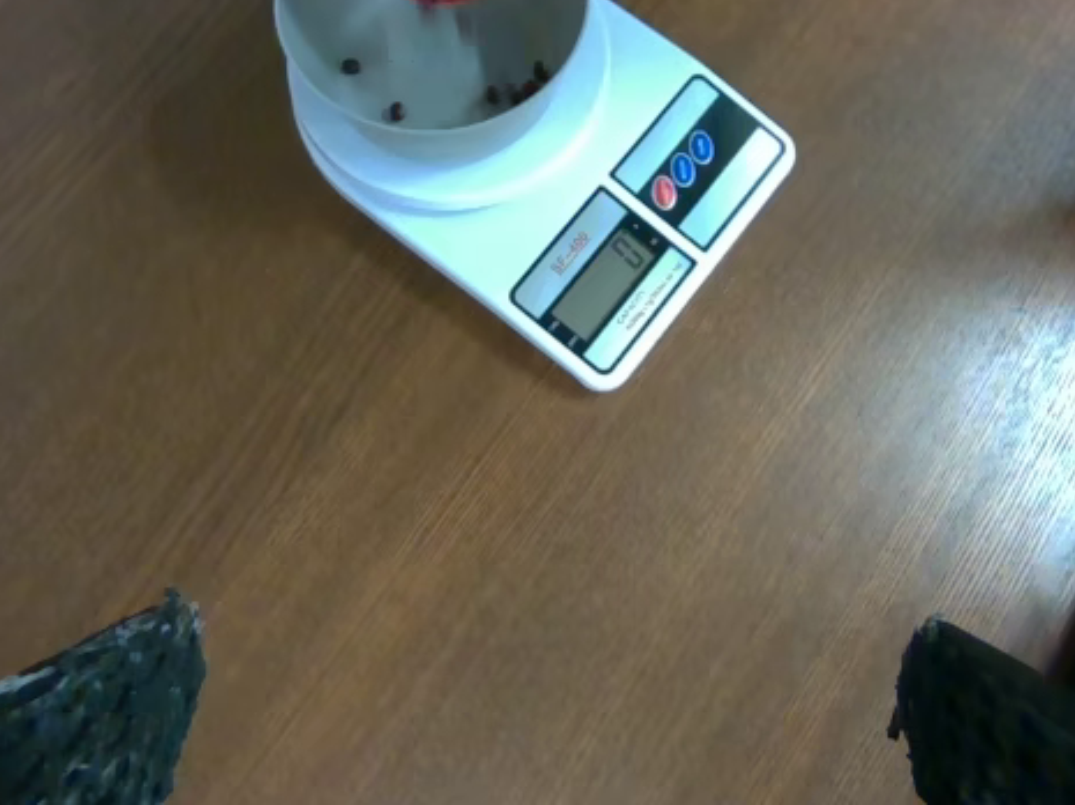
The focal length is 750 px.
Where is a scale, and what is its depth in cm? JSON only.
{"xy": [579, 227], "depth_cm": 33.3}
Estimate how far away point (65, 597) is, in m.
0.316
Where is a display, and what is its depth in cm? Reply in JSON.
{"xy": [616, 271], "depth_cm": 33.3}
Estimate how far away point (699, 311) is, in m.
0.349
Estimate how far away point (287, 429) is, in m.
0.334
